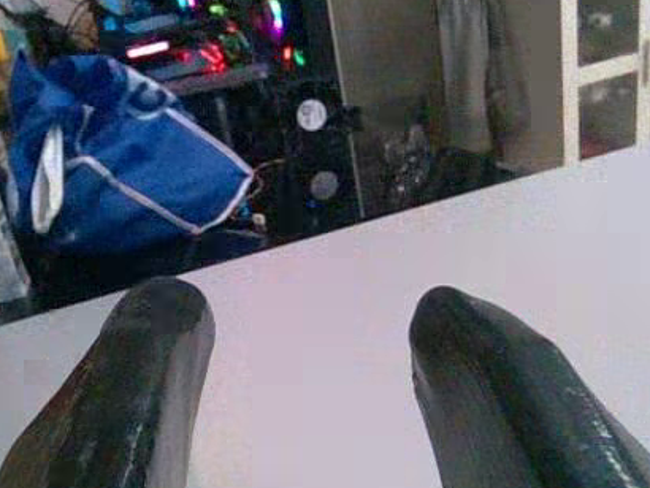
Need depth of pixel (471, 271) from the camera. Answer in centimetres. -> It's about 53.0 centimetres away.
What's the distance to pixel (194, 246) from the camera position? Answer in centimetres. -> About 76.4 centimetres.
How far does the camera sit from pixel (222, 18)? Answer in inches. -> 45.1 inches from the camera.
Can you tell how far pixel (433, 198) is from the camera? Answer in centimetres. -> I'd say 86.4 centimetres.
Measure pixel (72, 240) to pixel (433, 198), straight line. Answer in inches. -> 18.1 inches
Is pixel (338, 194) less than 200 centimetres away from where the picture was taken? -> yes
